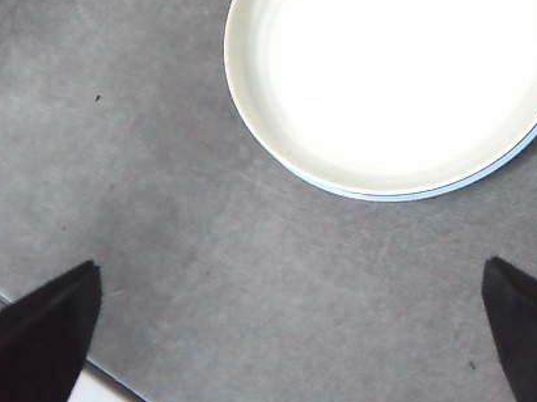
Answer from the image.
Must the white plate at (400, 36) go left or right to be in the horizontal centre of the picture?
Left
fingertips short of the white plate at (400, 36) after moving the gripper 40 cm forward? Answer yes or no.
No
